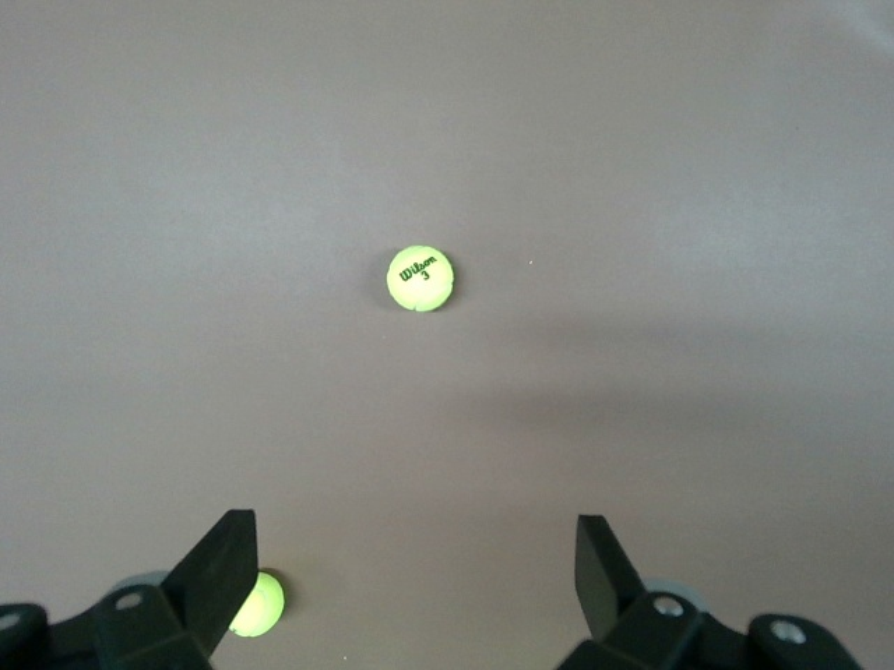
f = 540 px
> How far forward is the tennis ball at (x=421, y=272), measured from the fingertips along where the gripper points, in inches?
Approx. 15.3 in
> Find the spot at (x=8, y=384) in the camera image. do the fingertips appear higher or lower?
Lower
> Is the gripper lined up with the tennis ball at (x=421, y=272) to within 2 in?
No
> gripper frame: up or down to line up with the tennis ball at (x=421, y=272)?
Up
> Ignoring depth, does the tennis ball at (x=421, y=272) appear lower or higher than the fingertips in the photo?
Higher
